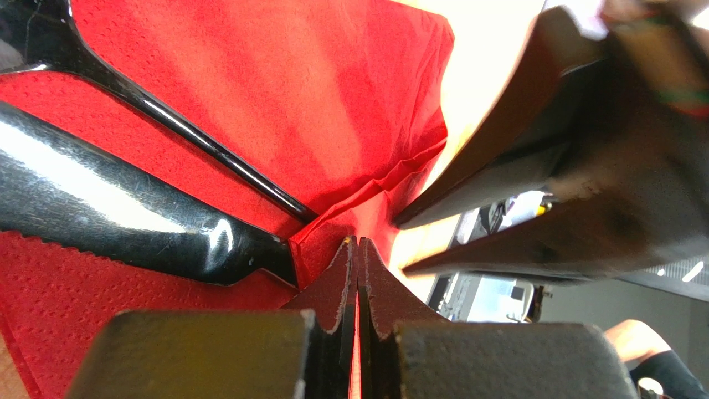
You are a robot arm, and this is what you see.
Q: Estimate the camera's range to the napkin at 316,83. (Unit: m) Roughly is fine. Digits only.
A: 0.12
Q: Work out how far the napkin at 316,83 is from the slim handle at 207,149. (Unit: m) Roughly is fine. Digits only.
A: 0.05
Q: What's the straight distance from the surface at 670,134 over to the surface at 394,292 in m? Roughly is fine. Digits only.
A: 0.08
Q: The surface at 328,124: less than 0.3 m from camera? True or false?
A: true
Q: Between the surface at 328,124 and the surface at 188,269, how far is it in m? Roughly is fine. Digits only.
A: 0.07
Q: The slim handle at 207,149 — depth in m? Roughly is fine. Digits only.
A: 0.09
Q: Checking: how far is the surface at 466,303 from my camera right now in m? Roughly is fine. Digits only.
A: 0.40
Q: Please tell me the depth of the surface at 427,330 as seen from the camera. (Unit: m) Roughly is fine. Digits only.
A: 0.03
